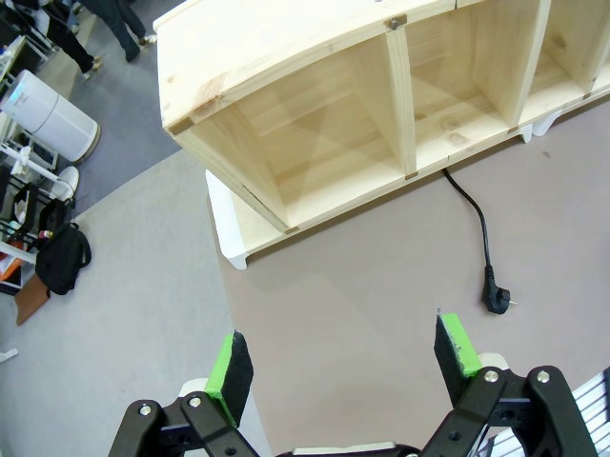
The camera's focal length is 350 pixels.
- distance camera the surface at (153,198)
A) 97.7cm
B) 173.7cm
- B
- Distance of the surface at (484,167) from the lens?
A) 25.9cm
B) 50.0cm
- B
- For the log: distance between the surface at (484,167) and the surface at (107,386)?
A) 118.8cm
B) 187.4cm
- B
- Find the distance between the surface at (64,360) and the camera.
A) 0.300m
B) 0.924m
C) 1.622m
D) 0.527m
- C
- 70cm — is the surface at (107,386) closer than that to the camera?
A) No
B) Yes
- A
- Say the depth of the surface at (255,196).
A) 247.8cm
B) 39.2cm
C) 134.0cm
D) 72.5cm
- B
